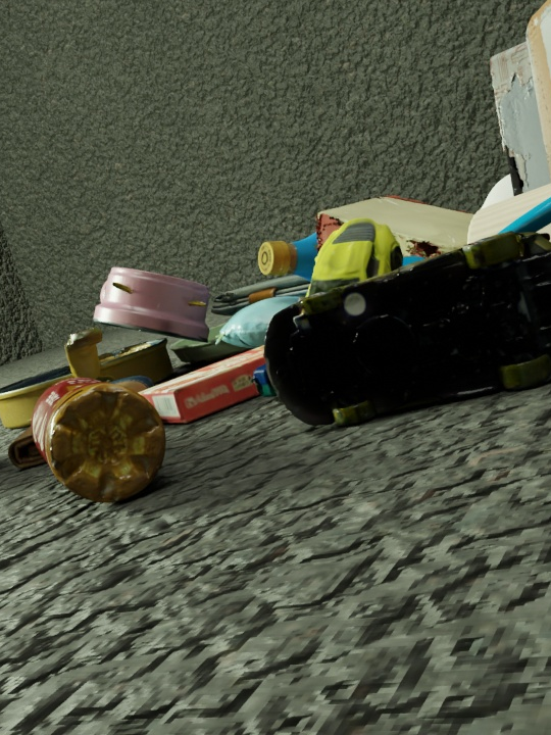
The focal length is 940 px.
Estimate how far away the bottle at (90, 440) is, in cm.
52.5
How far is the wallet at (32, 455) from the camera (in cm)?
70.3
